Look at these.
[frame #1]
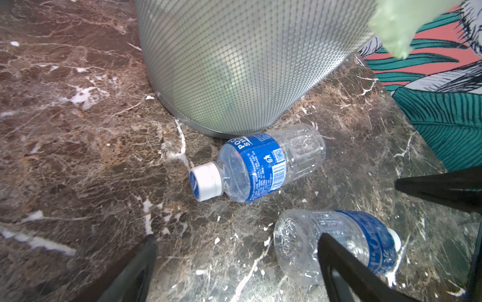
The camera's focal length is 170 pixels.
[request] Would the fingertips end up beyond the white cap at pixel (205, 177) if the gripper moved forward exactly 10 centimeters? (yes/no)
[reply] yes
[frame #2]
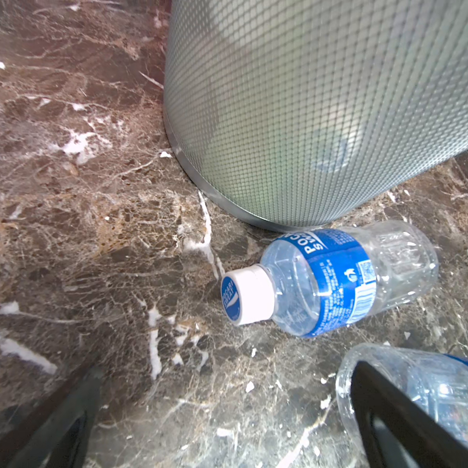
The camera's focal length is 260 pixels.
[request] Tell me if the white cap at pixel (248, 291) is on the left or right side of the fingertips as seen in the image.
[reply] right
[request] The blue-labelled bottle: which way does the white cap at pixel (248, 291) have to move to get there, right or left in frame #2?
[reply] right
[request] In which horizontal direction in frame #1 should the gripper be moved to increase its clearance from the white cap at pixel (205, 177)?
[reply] right
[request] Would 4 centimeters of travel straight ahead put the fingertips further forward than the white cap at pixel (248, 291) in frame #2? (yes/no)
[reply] no
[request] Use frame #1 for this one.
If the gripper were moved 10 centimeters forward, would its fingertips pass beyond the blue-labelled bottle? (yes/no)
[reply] yes
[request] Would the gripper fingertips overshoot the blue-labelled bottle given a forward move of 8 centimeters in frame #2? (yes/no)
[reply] yes
